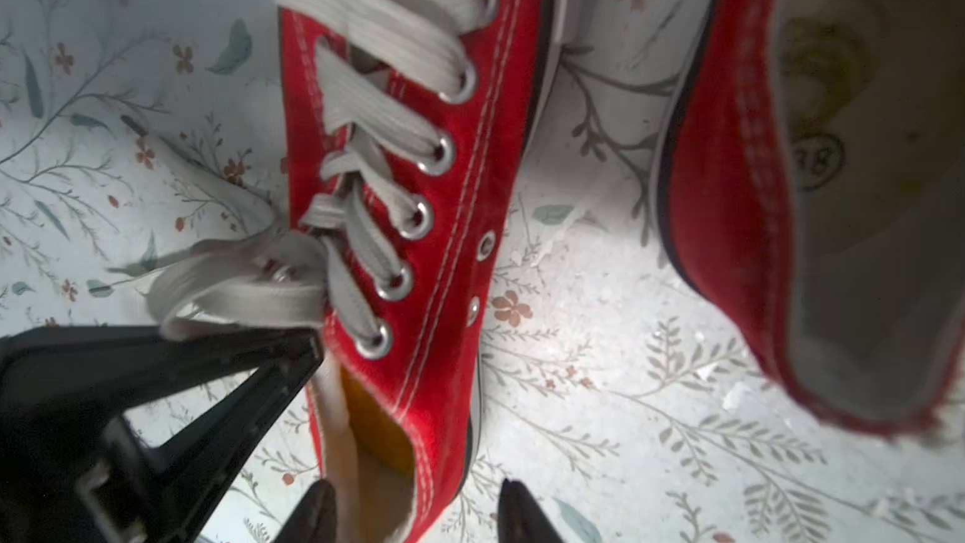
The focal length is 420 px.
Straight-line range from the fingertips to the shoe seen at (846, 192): 13.1 cm.
